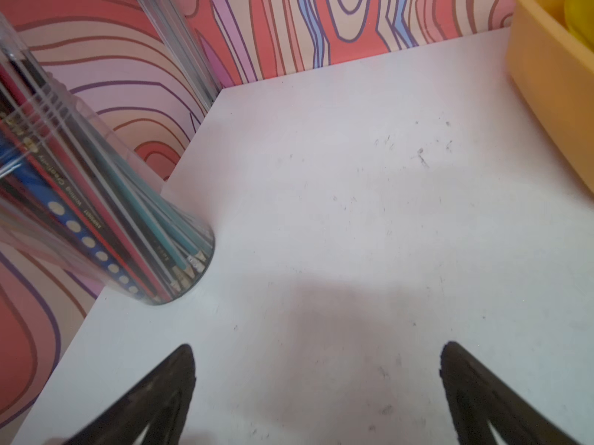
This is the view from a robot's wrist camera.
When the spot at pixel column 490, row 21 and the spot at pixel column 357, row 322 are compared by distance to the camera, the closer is the spot at pixel column 357, row 322.
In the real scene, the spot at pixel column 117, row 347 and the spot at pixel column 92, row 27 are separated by 13.2 inches, point to point.
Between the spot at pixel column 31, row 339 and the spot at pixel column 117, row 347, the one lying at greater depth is the spot at pixel column 31, row 339.
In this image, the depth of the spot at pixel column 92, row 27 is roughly 12.1 inches.
